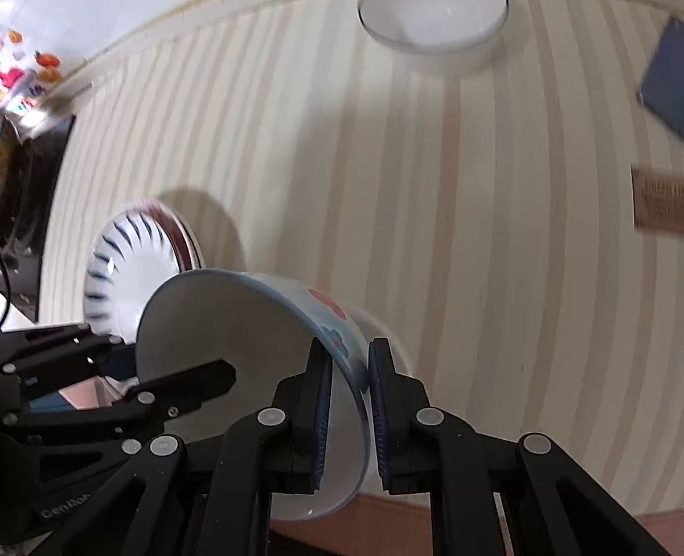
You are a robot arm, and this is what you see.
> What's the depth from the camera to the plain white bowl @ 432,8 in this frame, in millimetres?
Around 248 mm.
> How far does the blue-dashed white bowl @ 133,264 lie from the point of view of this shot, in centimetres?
Around 32.6 cm.
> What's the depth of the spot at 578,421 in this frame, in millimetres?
Around 193 mm.
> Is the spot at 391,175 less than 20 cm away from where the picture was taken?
Nope.
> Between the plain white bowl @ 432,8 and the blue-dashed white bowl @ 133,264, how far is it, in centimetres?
Around 39.4 cm.
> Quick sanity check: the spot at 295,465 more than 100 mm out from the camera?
Nope.
